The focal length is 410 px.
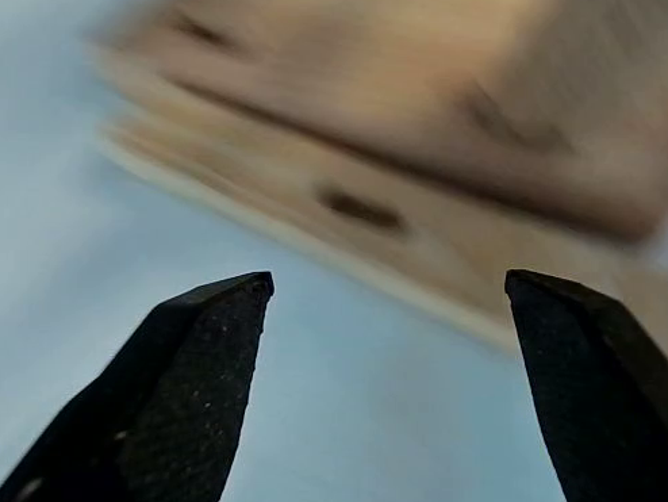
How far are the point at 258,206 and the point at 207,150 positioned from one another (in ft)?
0.123

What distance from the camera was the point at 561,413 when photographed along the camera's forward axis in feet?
0.223

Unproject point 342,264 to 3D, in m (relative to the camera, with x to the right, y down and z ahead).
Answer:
(0.003, 0.005, 0.145)

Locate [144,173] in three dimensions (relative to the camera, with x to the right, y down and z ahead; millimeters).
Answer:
(-79, -32, 183)

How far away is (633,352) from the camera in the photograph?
5.5cm

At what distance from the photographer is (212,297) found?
0.078 metres

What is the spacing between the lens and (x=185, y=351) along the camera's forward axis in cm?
6.5

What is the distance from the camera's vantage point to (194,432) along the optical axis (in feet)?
0.220

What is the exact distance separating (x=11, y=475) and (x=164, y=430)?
18 mm

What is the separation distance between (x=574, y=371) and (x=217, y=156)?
0.494 feet

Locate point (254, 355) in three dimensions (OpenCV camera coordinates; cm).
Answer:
(-1.7, 2.3, 9.3)

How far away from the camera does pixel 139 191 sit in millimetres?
183

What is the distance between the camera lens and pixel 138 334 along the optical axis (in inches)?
2.70

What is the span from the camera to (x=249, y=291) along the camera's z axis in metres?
0.092

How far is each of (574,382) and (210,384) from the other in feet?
0.200

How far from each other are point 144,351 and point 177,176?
123mm

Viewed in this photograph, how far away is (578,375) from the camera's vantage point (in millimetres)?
63
